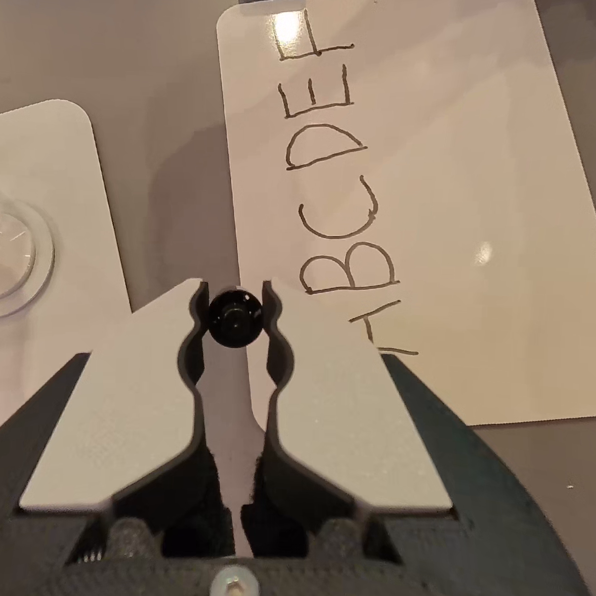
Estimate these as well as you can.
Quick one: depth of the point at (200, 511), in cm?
22.3 centimeters.
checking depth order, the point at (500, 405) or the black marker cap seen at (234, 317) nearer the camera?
The black marker cap seen at (234, 317).
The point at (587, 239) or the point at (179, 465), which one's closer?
The point at (179, 465).
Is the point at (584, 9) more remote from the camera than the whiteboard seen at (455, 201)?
Yes.
